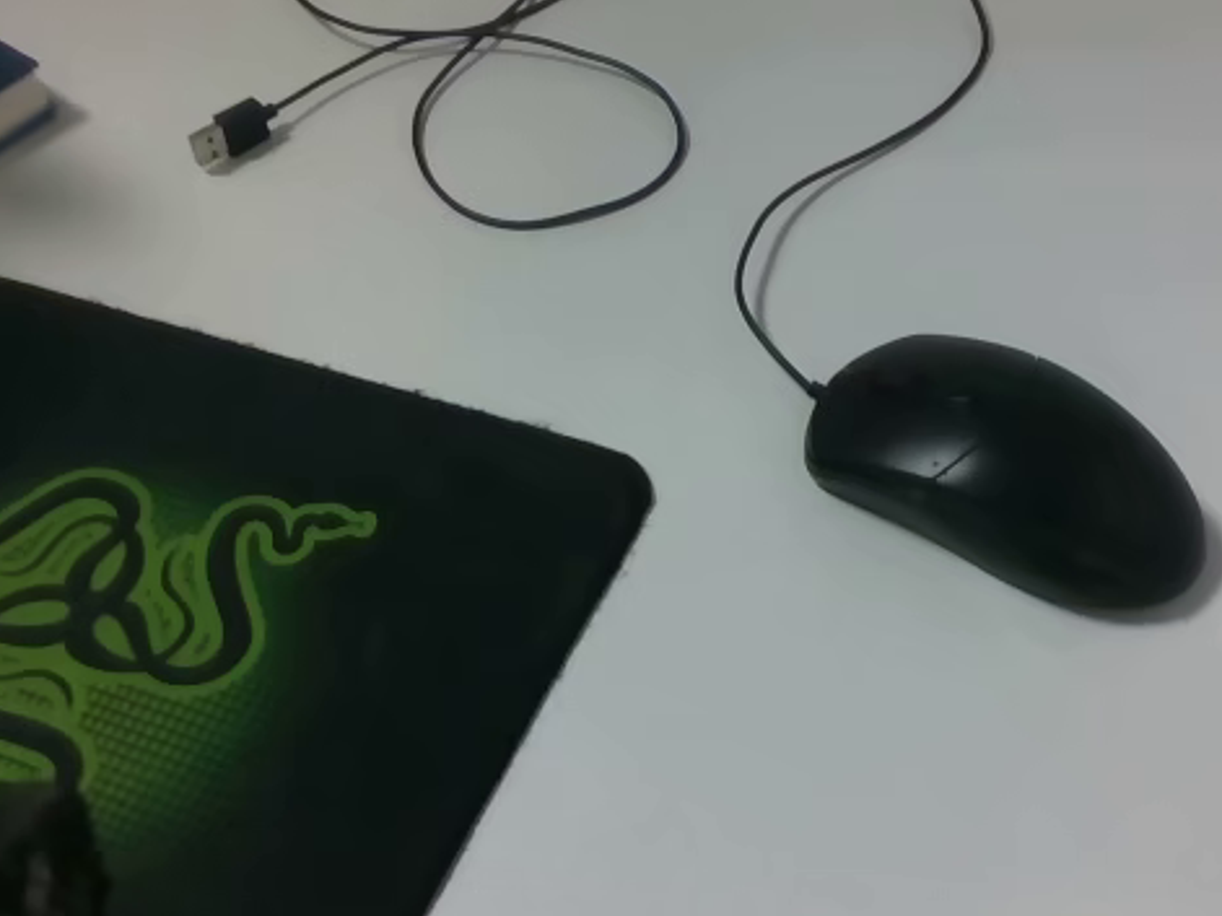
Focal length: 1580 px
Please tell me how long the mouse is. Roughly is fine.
11 cm
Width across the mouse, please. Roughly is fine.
6 cm
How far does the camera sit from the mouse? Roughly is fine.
42 cm
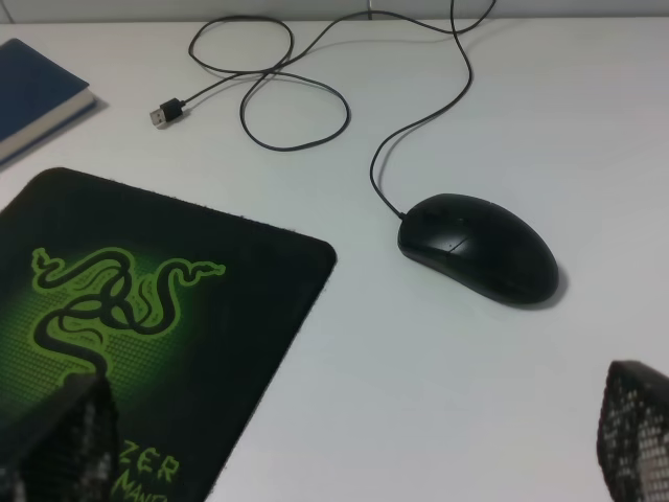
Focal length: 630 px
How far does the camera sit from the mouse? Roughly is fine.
42 cm
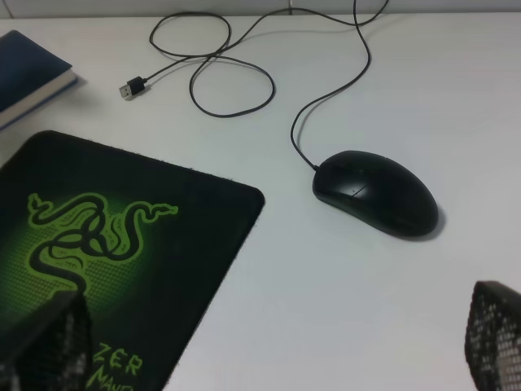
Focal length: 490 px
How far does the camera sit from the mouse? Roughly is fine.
42 cm
